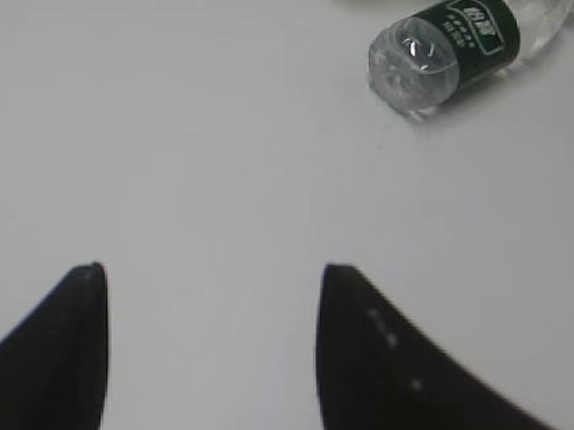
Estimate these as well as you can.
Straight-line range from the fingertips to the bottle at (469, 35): 35.4 cm.
